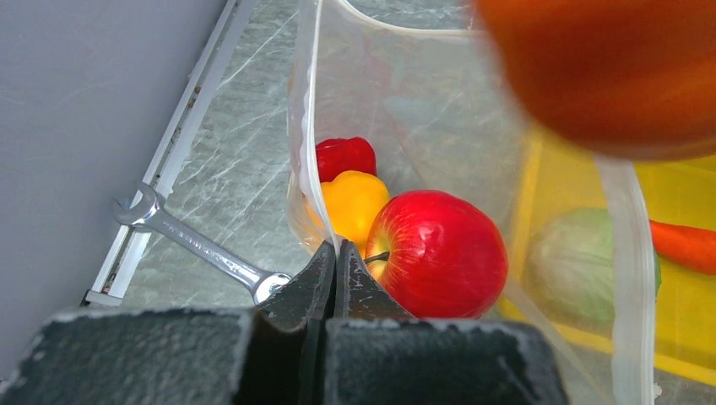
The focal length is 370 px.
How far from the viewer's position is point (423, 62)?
1.456 feet

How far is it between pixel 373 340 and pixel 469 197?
376mm

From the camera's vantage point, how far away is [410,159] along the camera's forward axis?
1.320ft

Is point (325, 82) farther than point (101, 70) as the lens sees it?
Yes

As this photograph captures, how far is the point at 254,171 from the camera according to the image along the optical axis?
39.4 cm

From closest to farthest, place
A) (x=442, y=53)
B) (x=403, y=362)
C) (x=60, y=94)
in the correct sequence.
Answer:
(x=403, y=362)
(x=60, y=94)
(x=442, y=53)

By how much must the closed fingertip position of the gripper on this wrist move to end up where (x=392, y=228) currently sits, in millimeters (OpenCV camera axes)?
(24, -5, 41)

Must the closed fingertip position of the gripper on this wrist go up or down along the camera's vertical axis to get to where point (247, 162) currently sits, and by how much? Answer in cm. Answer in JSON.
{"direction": "up", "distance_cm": 6.4}

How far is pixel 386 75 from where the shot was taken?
438 mm

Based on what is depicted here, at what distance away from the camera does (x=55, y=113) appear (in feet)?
1.007

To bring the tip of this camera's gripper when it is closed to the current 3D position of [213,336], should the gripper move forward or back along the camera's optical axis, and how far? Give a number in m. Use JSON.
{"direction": "back", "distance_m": 0.117}

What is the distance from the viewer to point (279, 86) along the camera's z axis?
430 millimetres

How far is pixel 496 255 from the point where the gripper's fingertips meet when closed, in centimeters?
8.9

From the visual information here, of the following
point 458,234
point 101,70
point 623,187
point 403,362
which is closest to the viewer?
point 403,362

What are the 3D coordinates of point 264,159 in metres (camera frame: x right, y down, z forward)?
(-0.101, -0.050, 0.399)

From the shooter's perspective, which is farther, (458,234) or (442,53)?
(442,53)

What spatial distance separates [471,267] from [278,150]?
28.1 centimetres

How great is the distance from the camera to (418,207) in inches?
7.39

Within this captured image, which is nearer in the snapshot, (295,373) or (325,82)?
(295,373)

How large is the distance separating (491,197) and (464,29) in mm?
225

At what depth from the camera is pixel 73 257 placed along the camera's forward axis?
0.355 meters

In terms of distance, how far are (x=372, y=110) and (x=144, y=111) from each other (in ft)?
0.842

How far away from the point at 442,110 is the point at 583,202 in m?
0.180

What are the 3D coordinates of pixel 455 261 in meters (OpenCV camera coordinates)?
(0.048, 0.027, 0.177)

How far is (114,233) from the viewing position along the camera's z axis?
0.392 meters

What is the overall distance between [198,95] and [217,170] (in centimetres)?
11.1

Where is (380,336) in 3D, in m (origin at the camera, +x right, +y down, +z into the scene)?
(0.002, 0.012, 0.033)
